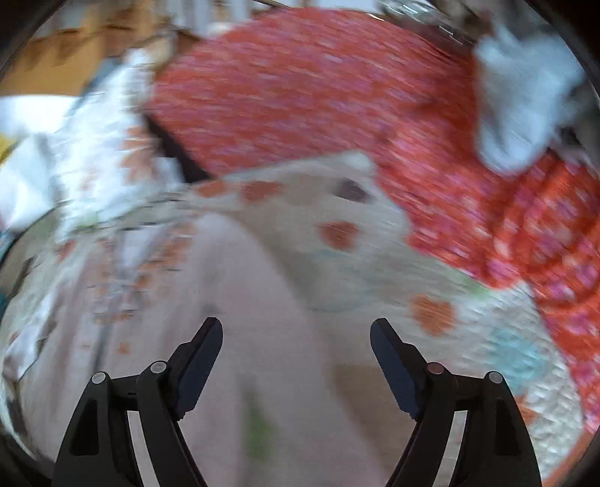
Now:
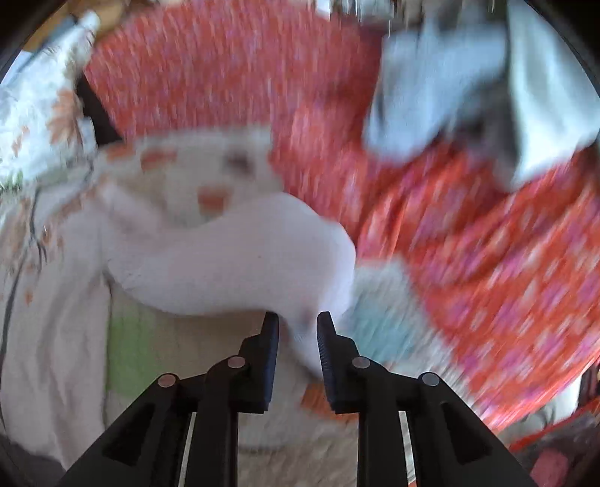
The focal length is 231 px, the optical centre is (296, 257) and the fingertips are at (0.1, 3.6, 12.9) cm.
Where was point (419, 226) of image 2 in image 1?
[541, 243]
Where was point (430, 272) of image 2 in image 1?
[554, 292]
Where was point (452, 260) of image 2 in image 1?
[572, 276]
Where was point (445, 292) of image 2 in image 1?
[566, 310]
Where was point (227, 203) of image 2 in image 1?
[353, 238]
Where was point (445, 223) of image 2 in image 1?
[562, 236]
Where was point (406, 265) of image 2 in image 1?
[532, 286]
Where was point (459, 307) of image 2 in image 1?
[576, 326]
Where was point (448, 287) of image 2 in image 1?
[568, 306]
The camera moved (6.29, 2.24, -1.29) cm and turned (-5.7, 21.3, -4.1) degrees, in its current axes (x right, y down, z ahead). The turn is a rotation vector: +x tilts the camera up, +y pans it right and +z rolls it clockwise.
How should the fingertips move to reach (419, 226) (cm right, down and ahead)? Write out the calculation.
In image 1: (541, 243)
Lens distortion: too large to triangulate
Estimated depth ≈ 26.3 cm
Right of the camera ≈ 15.8 cm
Down from the camera ≈ -4.0 cm
From the fingertips = (right, down, depth) - fingertips = (15.8, -4.0, 26.3) - (0.1, 3.6, 12.9) = (15.7, -7.6, 13.4) cm
Between the fingers? no
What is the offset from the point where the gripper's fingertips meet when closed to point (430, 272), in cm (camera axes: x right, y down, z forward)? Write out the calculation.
In image 1: (554, 292)
Lens distortion: too large to triangulate
Estimated depth ≈ 24.9 cm
Right of the camera ≈ 16.4 cm
Down from the camera ≈ 1.9 cm
From the fingertips = (right, down, depth) - fingertips = (16.4, 1.9, 24.9) - (0.1, 3.6, 12.9) = (16.3, -1.7, 12.0) cm
Between the fingers? no
